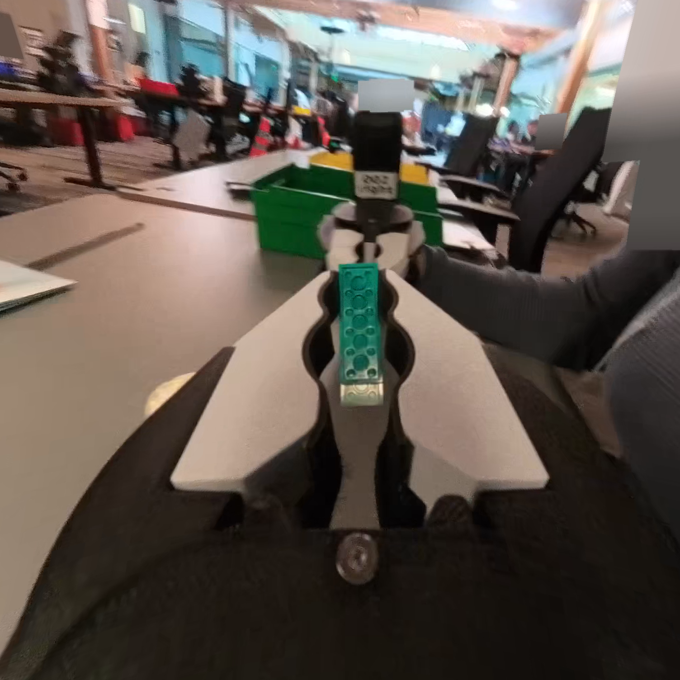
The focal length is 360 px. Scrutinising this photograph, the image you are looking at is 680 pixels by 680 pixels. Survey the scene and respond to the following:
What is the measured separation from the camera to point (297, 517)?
0.726 ft

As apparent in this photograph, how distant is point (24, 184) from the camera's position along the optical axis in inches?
116.60

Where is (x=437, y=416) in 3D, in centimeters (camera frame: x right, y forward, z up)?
(2.1, 7.6, -1.5)

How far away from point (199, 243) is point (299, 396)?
0.55 metres

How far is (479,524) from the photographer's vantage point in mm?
63

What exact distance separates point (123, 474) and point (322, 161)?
895 millimetres

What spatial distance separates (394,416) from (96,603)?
57mm

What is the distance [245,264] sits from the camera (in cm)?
51.3

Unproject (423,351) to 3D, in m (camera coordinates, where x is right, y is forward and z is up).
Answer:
(0.022, 0.093, -0.002)

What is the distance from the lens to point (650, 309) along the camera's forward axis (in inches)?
9.80

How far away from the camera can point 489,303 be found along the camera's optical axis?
37.2cm

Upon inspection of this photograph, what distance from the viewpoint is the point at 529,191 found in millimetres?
1218

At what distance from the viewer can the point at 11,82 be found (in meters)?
2.39

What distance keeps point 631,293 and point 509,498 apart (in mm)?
358

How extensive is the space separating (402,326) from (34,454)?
254 mm

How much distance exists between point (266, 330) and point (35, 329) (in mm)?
343

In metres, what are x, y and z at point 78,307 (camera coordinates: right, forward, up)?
(-0.255, 0.376, 0.035)

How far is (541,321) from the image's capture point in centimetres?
36.2
